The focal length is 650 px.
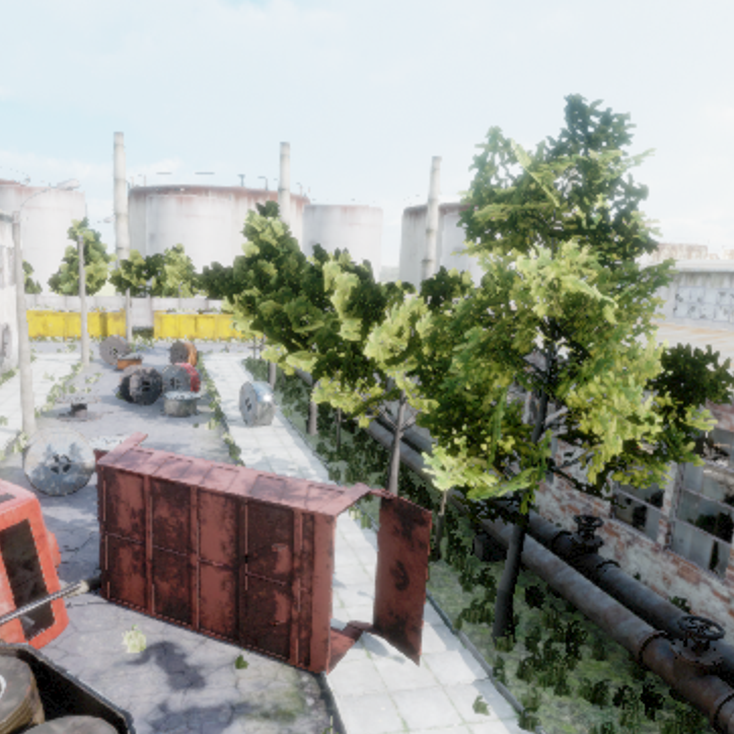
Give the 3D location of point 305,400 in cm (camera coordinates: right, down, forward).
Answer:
(-363, 201, 3657)

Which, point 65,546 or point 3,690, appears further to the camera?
point 65,546

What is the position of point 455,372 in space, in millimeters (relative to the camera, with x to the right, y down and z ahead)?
(1710, 157, 13263)

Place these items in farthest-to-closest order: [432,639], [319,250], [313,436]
[319,250] → [313,436] → [432,639]

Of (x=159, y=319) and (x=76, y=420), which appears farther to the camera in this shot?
(x=159, y=319)

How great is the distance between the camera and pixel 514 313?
1195 centimetres

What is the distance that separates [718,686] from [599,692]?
1.98 meters

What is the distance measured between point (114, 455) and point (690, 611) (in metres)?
13.1

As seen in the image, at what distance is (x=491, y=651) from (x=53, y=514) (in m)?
12.8

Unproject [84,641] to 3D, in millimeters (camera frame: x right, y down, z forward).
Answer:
(-5520, 5360, 11772)

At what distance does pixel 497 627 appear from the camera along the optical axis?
41.9 feet

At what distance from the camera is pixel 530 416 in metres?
21.2

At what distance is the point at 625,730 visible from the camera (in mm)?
10240

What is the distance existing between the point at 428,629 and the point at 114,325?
5468 centimetres

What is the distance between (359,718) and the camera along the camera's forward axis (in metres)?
10.3

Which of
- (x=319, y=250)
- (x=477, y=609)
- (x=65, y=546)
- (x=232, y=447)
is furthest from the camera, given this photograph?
(x=319, y=250)

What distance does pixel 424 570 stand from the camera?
11.5 metres

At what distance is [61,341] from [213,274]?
68.2 ft

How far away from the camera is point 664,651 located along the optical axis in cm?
1087

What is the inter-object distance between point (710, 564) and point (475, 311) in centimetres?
945

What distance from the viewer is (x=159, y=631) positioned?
40.5 feet

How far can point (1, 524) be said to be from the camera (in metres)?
9.99

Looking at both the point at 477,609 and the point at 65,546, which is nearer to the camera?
the point at 477,609
